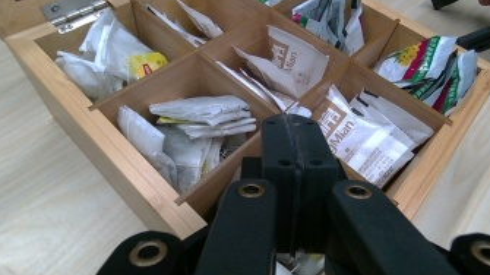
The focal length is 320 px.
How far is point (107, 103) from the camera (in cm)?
16.6
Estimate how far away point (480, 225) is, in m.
0.229
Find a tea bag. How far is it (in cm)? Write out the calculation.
Location: (141, 132)
Edges: (120, 109), (176, 169)
Span in pixels = √((176 - 120)² + (169 - 109)²) = 82 px
Actual span ≈ 4.5 cm
Distance = focal length · actual span / span in pixels = 320 · 4.5 / 82 = 17.6 cm
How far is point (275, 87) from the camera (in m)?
0.214
